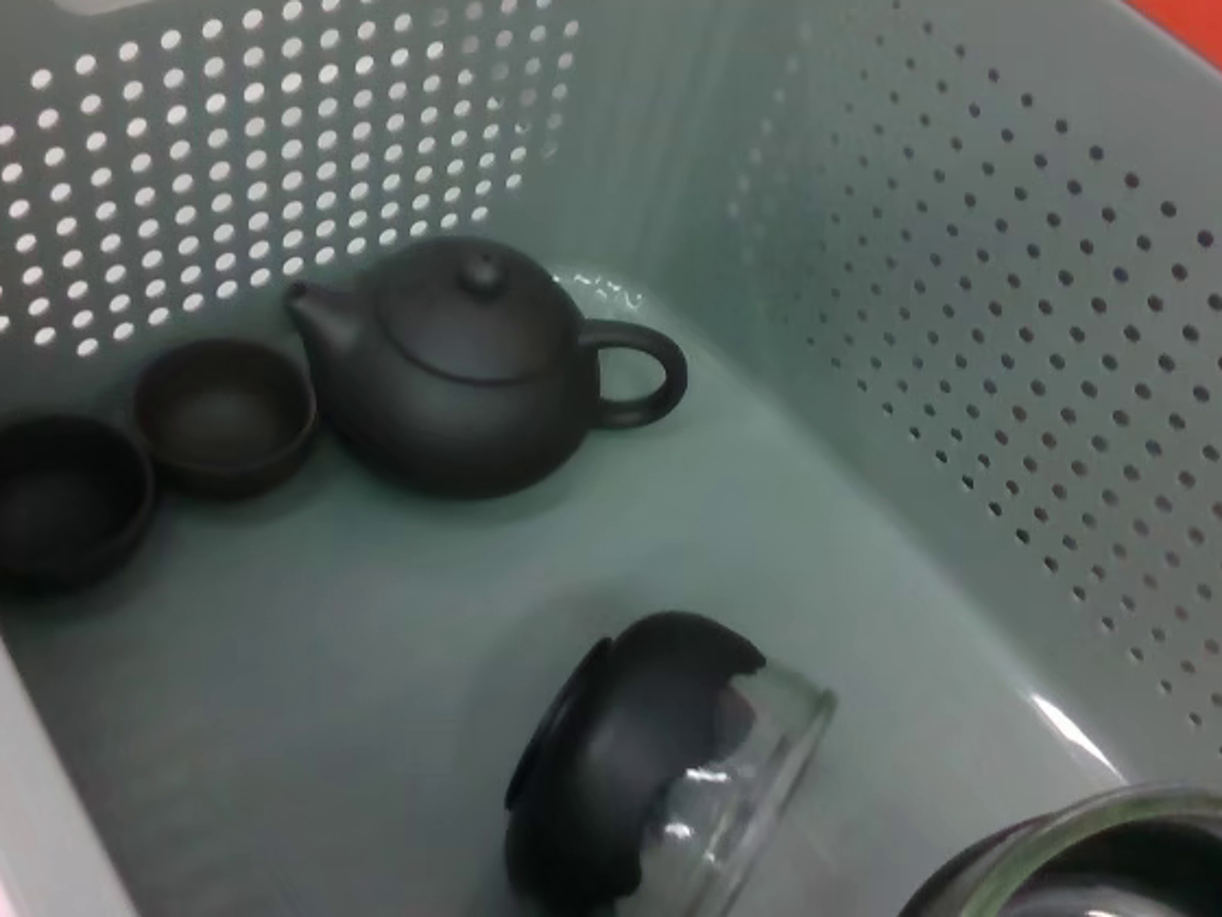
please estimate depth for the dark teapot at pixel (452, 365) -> Somewhere near 34.1 centimeters.
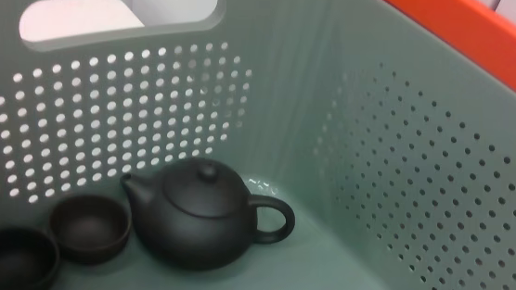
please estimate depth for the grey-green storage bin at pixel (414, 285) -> Somewhere near 37.4 centimeters.
